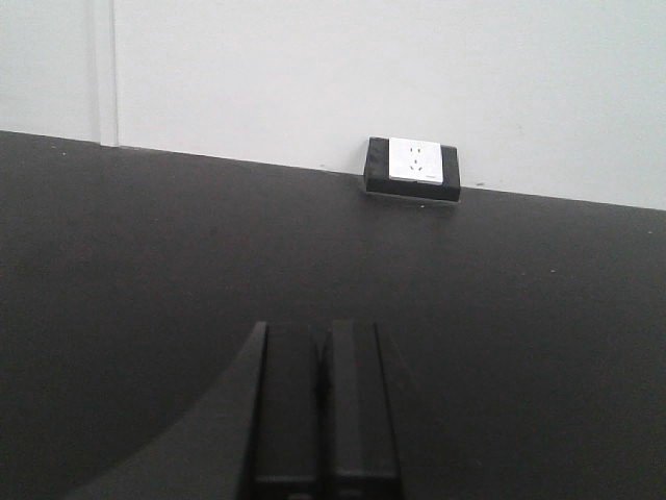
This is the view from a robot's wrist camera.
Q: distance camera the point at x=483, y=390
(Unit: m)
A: 0.39
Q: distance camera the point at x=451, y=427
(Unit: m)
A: 0.35
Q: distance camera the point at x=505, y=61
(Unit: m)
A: 0.80
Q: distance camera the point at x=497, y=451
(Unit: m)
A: 0.34
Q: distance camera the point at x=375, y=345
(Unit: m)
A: 0.11
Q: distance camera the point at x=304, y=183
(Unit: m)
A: 0.79
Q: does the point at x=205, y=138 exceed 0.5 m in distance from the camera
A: Yes.
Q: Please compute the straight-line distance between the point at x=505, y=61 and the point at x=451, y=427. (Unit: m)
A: 0.62
